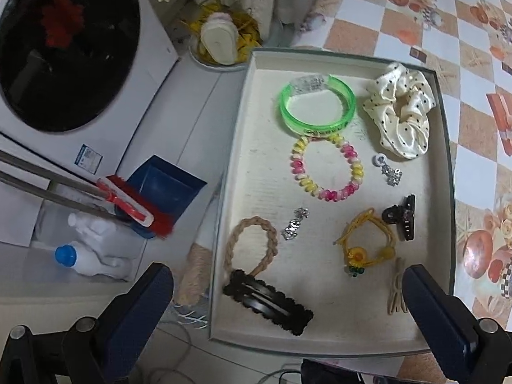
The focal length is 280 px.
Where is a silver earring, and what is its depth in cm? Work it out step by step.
Location: (294, 224)
Edge pixels: (285, 239), (306, 208)
Apparent span = √((306 − 285)² + (239 − 208)²) = 37 px
Actual span ≈ 3.5 cm
Distance from the camera = focal length × actual span ÷ apparent span = 280 × 3.5 ÷ 37 = 26.5 cm
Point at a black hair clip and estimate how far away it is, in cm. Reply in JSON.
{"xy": [269, 302], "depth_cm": 23.3}
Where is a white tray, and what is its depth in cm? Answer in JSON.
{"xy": [239, 158], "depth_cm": 27.3}
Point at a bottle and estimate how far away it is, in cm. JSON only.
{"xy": [90, 261], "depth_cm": 62.5}
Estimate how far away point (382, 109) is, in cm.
25.4
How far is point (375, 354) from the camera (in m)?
0.195
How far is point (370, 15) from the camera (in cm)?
33.6
